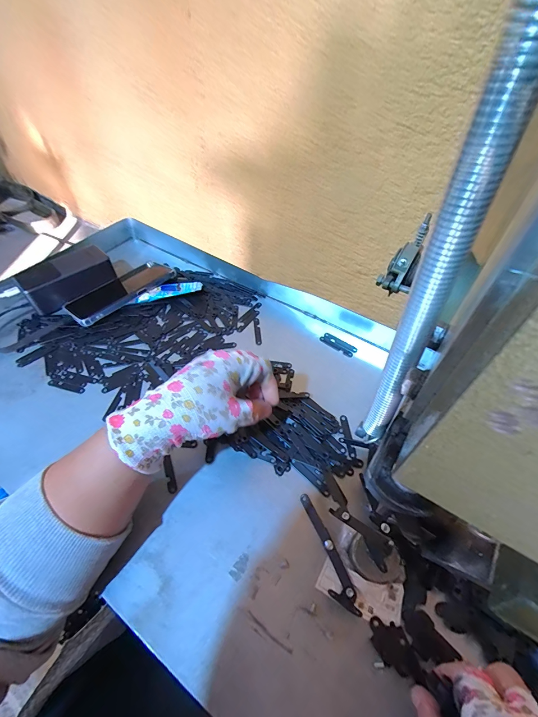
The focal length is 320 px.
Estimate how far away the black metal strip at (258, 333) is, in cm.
46.1
